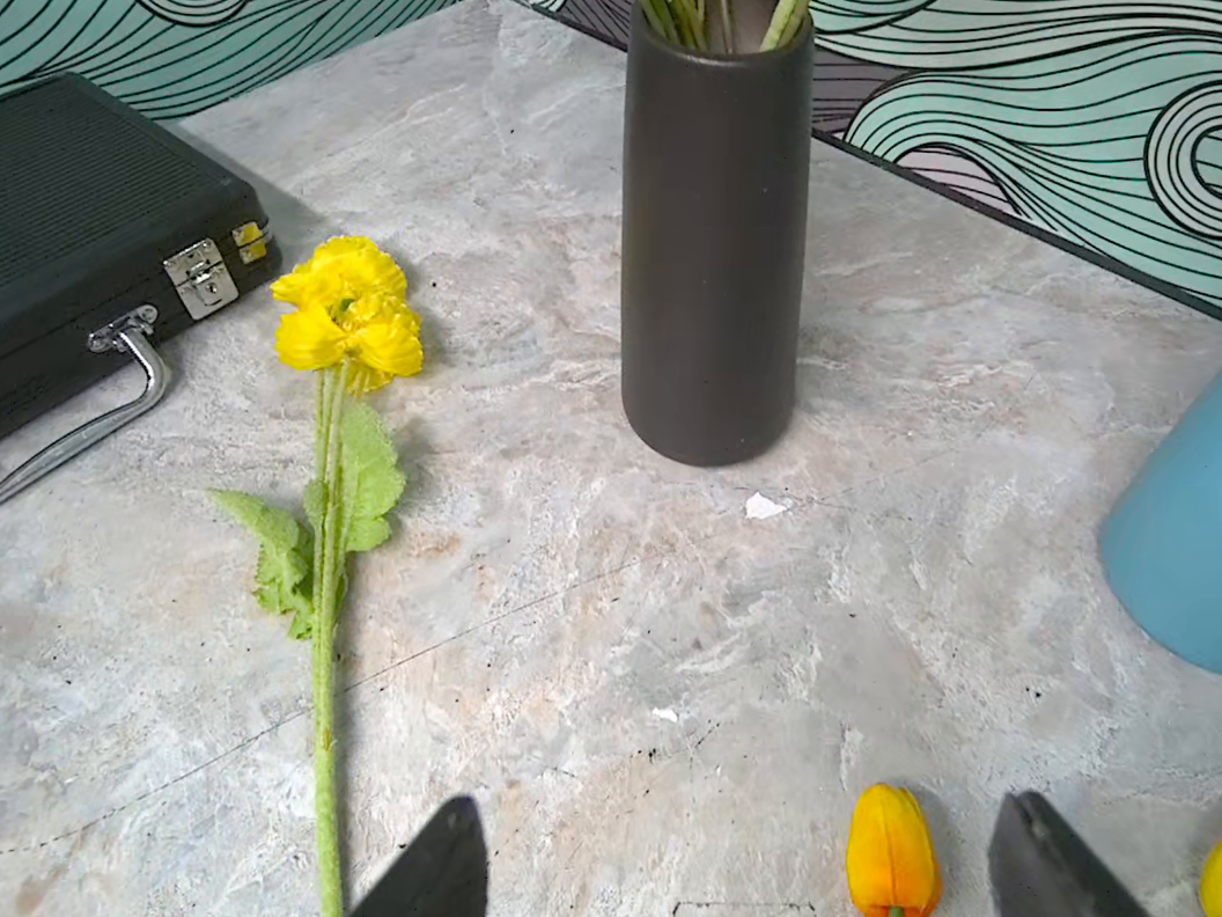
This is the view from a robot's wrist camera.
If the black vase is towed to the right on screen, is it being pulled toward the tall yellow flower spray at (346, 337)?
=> no
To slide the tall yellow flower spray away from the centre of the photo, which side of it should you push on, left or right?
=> right
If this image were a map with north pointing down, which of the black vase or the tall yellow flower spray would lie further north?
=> the tall yellow flower spray
